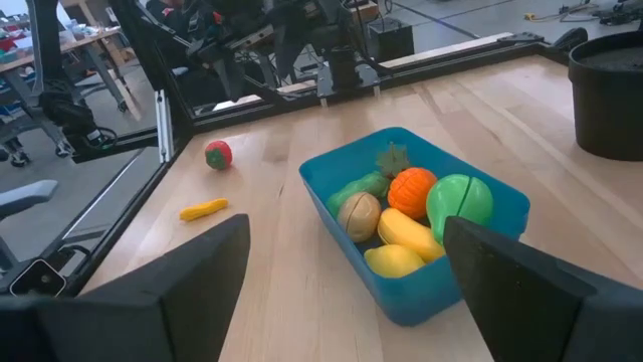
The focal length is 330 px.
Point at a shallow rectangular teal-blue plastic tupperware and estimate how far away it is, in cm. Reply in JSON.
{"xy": [412, 297], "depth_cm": 21.4}
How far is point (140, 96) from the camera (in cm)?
424.0
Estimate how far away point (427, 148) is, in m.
0.33
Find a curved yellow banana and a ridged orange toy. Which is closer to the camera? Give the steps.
Curved yellow banana: pixel (208, 207), depth ≈ 44.2 cm
Ridged orange toy: pixel (412, 185), depth ≈ 31.2 cm
Depths: 31.2 < 44.2
Answer: ridged orange toy
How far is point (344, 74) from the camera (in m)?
0.66
